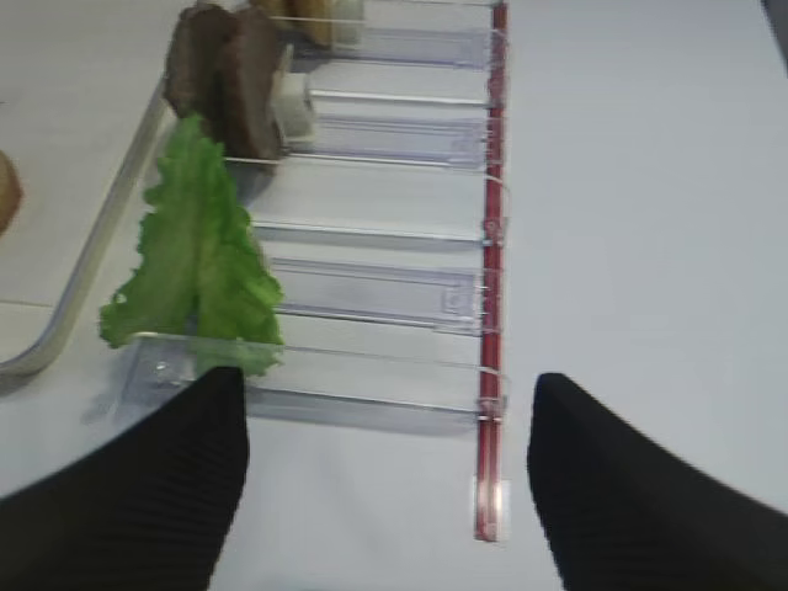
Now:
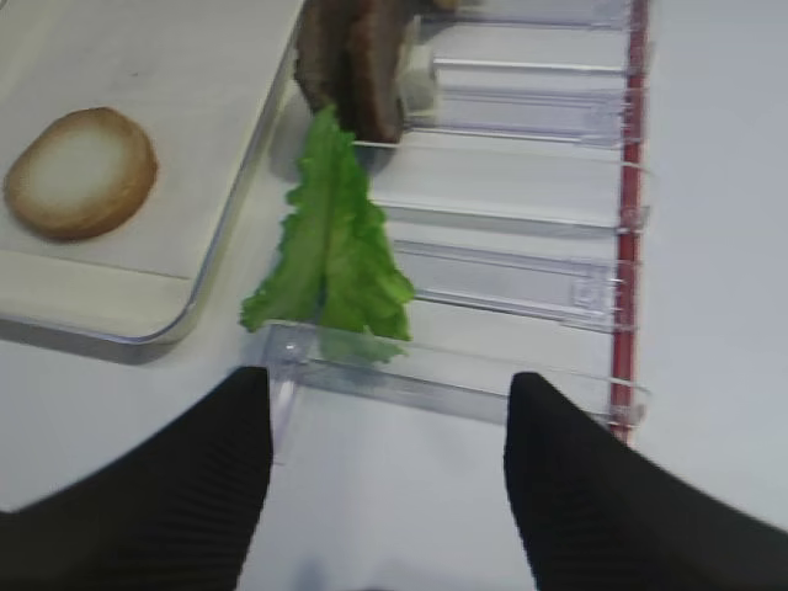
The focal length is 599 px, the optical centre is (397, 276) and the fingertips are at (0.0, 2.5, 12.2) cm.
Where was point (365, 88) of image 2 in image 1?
[236, 105]
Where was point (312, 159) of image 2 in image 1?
[174, 161]
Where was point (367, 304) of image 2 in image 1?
[238, 313]
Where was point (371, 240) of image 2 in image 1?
[238, 243]
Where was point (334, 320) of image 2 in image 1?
[206, 333]
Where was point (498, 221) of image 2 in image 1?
[374, 237]
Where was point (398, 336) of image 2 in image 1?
[269, 341]
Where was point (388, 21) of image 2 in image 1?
[261, 47]
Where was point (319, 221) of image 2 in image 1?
[187, 229]
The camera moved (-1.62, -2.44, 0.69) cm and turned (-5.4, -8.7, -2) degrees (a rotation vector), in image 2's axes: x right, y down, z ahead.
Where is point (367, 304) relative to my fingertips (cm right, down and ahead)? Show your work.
Same point in image 1: (238, 313)
Lens distortion: small
With the camera's turn undone = (238, 313) rotated by (5.4, 8.7, 2) degrees = (332, 252)
Parallax in y = 252 − 304 = -52 px
Pixels from centre = 252 − 276 = -24 px
Depth = (focal length × move down − pixels from centre × move ahead) / parallax = (599 × (-2.44) − (-24) × 0.69) / (-52) = (-1461.56 − (-16.56)) / (-52) = -1445 / (-52) = 27.8 cm
Right of the camera = (x − centre x) × depth / focal length = (367 − 397) × 27.8 / 599 = -1.4 cm
Down from the camera = (y − centre y) × depth / focal length = (304 − 276) × 27.8 / 599 = 1.3 cm
Offset = (right, down, depth) − fingertips = (-1.4, 1.3, 27.8) − (0.0, 2.5, 12.2) = (-1.4, -1.2, 15.6) cm
Between the fingers? no
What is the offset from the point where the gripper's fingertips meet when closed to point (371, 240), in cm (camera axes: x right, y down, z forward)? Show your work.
Same point in image 1: (238, 243)
Lens distortion: small
With the camera's turn undone = (238, 243) rotated by (5.4, 8.7, 2) degrees = (333, 184)
Parallax in y = 184 − 240 = -56 px
Pixels from centre = 184 − 276 = -92 px
Depth = (focal length × move down − pixels from centre × move ahead) / parallax = (599 × (-2.44) − (-92) × 0.69) / (-56) = (-1461.56 − (-63.48)) / (-56) = -1398.08 / (-56) = 25.0 cm
Right of the camera = (x − centre x) × depth / focal length = (371 − 397) × 25.0 / 599 = -1.1 cm
Down from the camera = (y − centre y) × depth / focal length = (240 − 276) × 25.0 / 599 = -1.5 cm
Offset = (right, down, depth) − fingertips = (-1.1, -1.5, 25.0) − (0.0, 2.5, 12.2) = (-1.1, -4.0, 12.8) cm
Between the fingers? no
